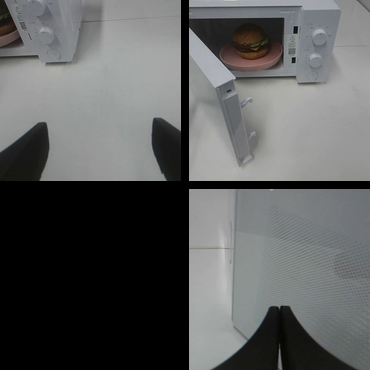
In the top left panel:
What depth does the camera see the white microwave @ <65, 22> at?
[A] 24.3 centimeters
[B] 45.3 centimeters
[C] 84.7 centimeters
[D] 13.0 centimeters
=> [B] 45.3 centimeters
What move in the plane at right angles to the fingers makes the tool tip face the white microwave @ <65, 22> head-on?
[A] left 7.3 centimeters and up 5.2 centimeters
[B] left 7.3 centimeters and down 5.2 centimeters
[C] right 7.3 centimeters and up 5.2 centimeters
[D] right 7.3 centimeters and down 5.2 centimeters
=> [A] left 7.3 centimeters and up 5.2 centimeters
